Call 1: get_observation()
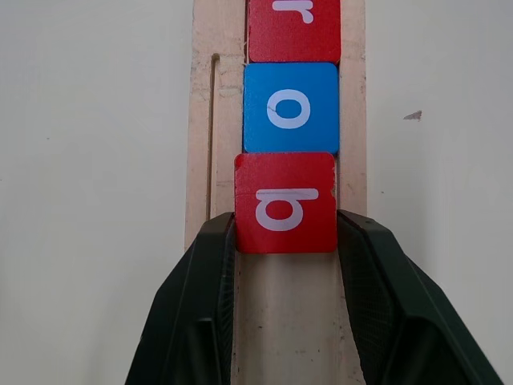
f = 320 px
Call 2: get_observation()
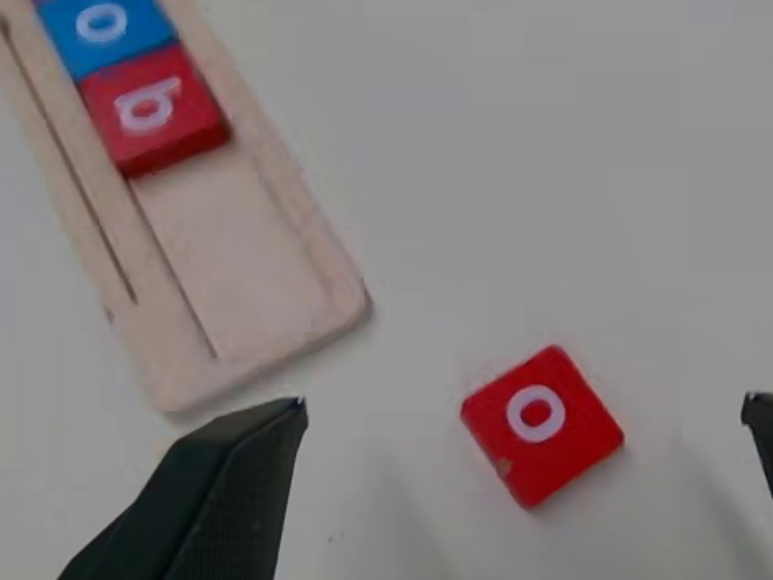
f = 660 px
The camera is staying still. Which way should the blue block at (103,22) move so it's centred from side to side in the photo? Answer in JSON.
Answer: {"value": "right"}
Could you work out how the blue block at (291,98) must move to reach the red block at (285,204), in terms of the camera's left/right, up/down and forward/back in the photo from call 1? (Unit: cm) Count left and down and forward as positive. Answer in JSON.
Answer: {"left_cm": 0.3, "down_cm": 3.5, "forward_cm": -1.2}
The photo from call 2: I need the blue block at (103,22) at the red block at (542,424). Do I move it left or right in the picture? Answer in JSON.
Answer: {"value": "right"}
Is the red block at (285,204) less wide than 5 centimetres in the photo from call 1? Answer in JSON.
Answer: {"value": true}
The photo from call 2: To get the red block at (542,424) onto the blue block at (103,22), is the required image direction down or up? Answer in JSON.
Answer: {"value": "up"}
